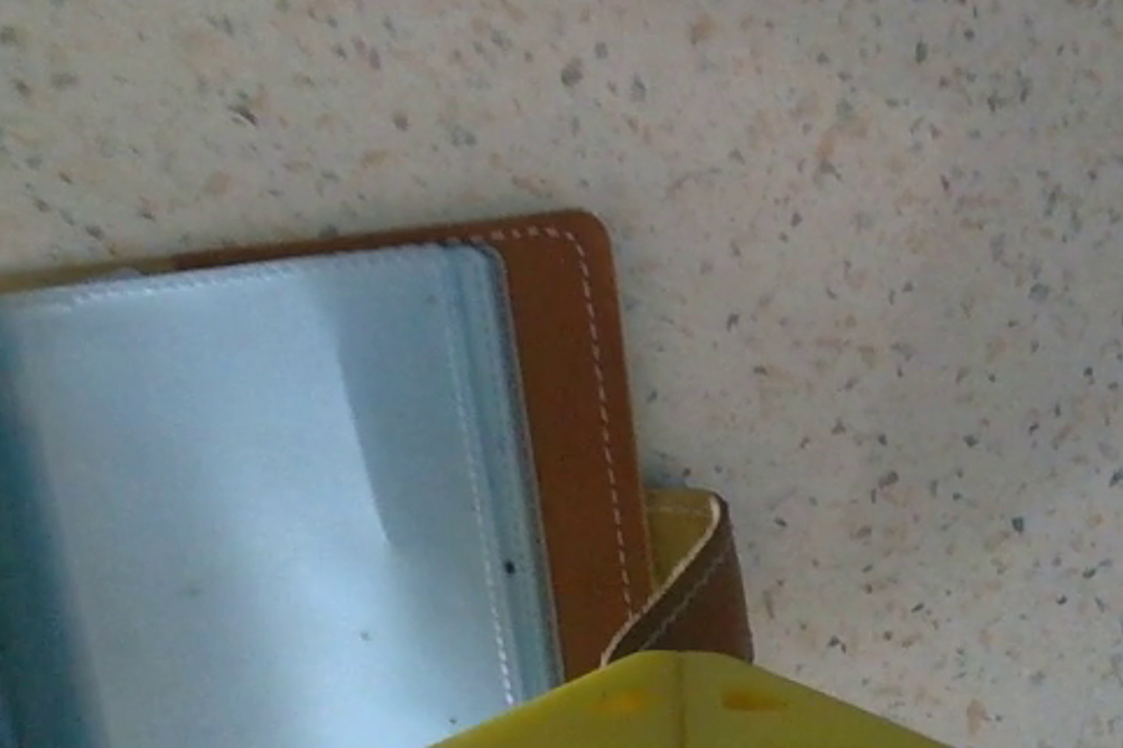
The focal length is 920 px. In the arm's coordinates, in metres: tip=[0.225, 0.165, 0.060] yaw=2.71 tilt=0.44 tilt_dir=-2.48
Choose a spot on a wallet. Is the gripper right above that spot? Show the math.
Wallet: at (276, 513)
Where the gripper would land: (623, 582)
Error right in the image ≈ -0.047 m
Error up in the image ≈ 0.014 m
Image right, in the arm's axes = (cos(yaw), sin(yaw)) = (cos(2.71), sin(2.71)) = (-0.908, 0.418)
Image up, in the arm's axes = (-sin(yaw), cos(yaw)) = (-0.418, -0.908)
Move = error right · image right + error up · image up = -0.047 · (-0.908, 0.418) + 0.014 · (-0.418, -0.908) = (0.037, -0.032) m
Target = tip + move = (0.225, 0.165) + (0.037, -0.032) = (0.262, 0.133) m
Length of the move = √(0.037² + (-0.032)²) = 0.049 m
Lined up (within 0.02 m)? 0.049 ≥ 0.02, so no
